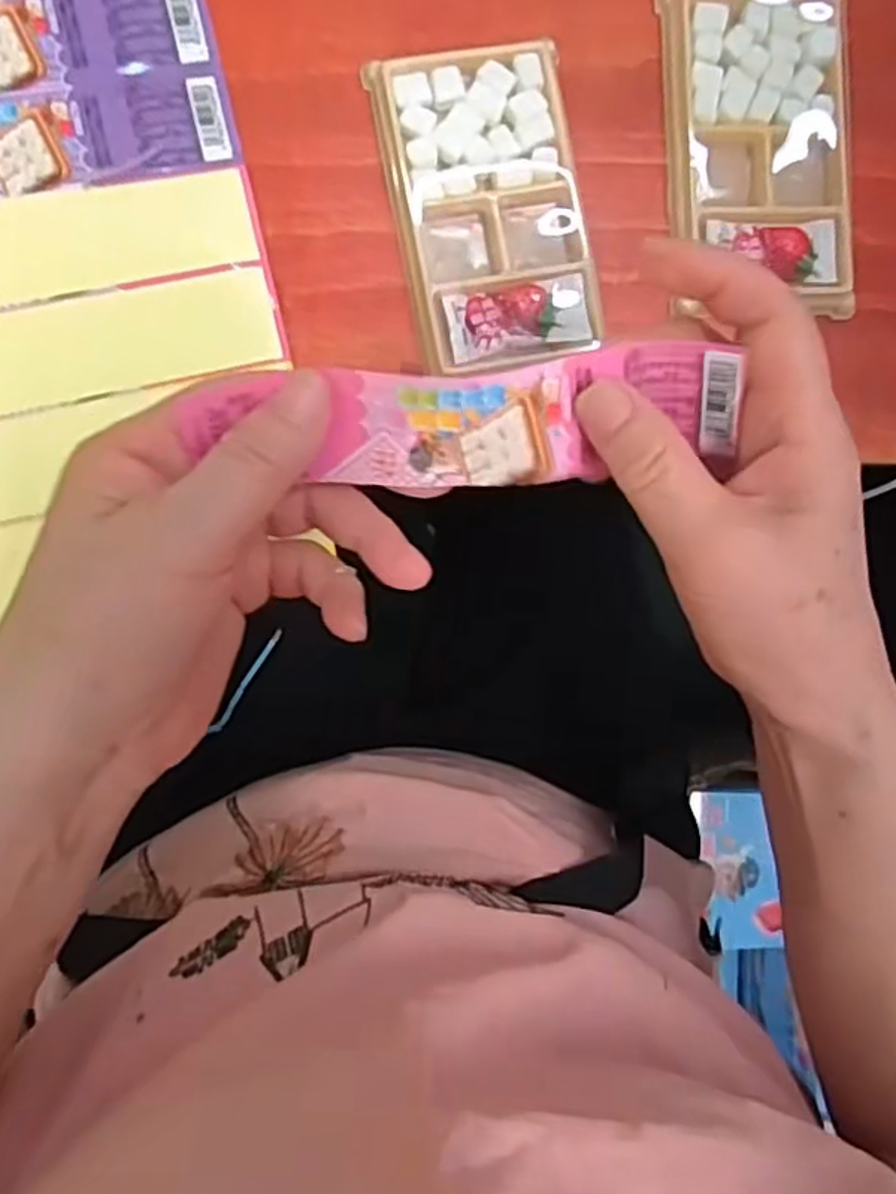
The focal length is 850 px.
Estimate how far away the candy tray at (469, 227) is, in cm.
34.6
